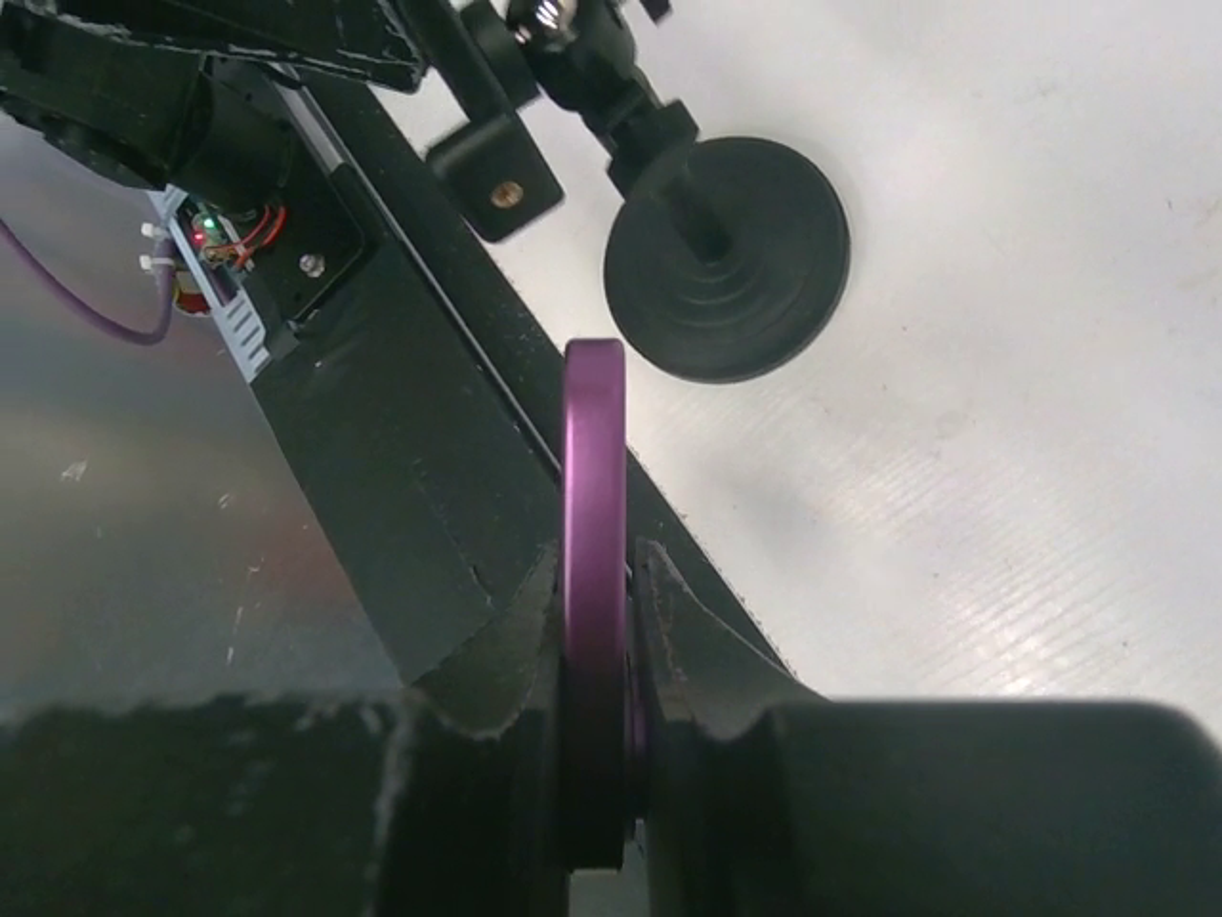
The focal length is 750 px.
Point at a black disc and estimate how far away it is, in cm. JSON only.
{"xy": [711, 316], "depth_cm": 32.9}
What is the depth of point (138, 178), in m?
0.367
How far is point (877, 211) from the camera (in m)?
0.317
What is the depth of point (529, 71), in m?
0.187
